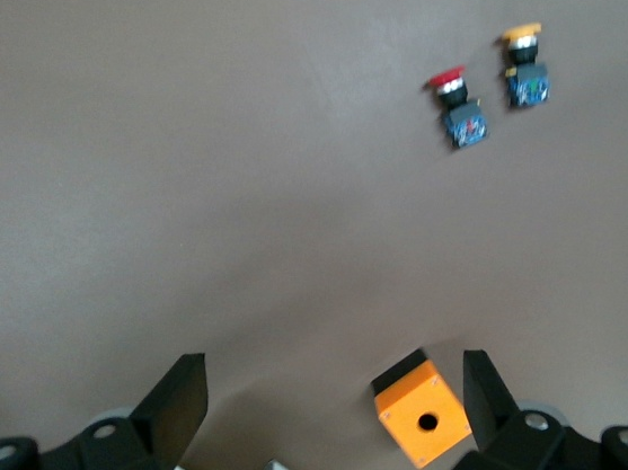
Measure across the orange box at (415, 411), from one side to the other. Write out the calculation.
Real size ~ 7.6 cm
Opposite edges: (388, 431), (449, 387)
Apparent size = sqrt((449 - 388)**2 + (431 - 387)**2) = 75 px
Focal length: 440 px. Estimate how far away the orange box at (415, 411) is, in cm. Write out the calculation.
Distance = focal length * real size / apparent size = 440 * 7.6 / 75 = 44.6 cm
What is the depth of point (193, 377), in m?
0.142
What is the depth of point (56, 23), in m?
0.409
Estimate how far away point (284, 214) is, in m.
0.459
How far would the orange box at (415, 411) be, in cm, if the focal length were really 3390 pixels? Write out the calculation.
Distance = focal length * real size / apparent size = 3390 * 7.6 / 75 = 343.5 cm
